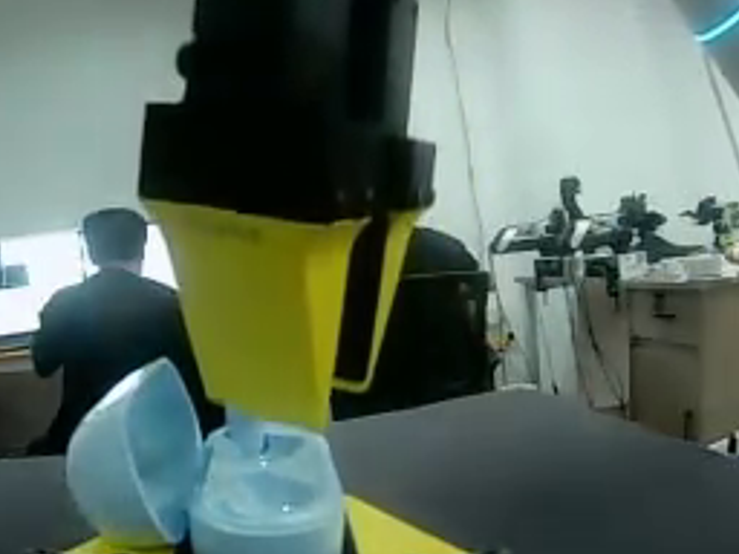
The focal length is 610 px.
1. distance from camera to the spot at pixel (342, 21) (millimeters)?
79
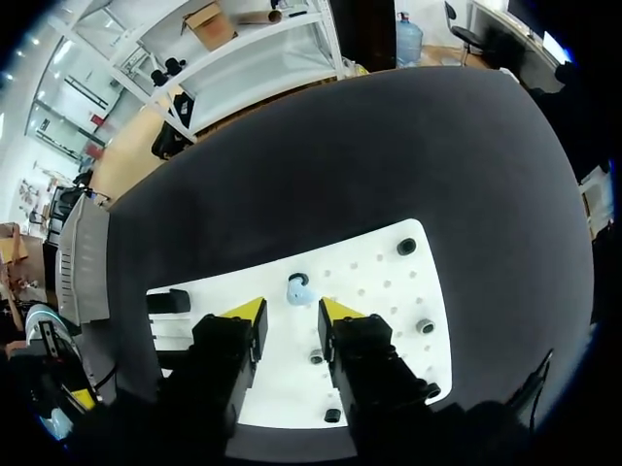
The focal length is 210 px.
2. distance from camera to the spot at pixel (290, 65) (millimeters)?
1098
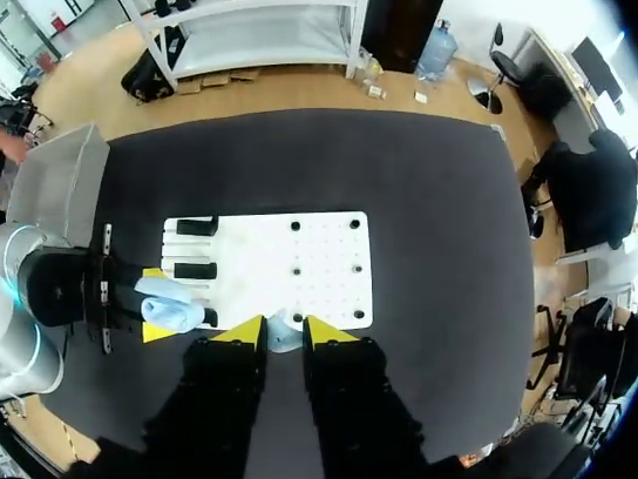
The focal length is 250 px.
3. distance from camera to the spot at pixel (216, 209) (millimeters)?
334
